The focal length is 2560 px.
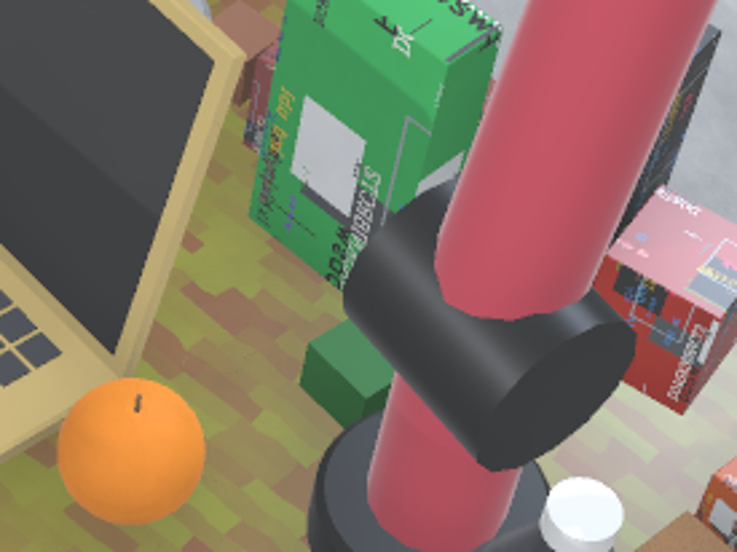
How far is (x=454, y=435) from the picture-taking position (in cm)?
105.6

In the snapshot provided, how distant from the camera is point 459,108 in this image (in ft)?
3.872

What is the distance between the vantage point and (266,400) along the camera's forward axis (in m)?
1.234

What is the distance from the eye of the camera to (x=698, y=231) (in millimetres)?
1247

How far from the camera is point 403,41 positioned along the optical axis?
45.41 inches

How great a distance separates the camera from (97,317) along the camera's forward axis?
121.0 cm

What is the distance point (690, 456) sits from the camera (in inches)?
49.28

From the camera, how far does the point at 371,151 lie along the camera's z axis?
1210 mm
